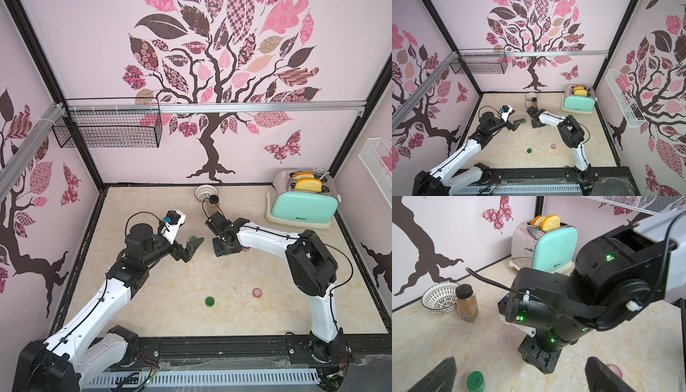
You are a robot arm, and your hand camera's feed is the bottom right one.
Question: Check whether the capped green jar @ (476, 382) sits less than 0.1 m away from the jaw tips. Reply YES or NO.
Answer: NO.

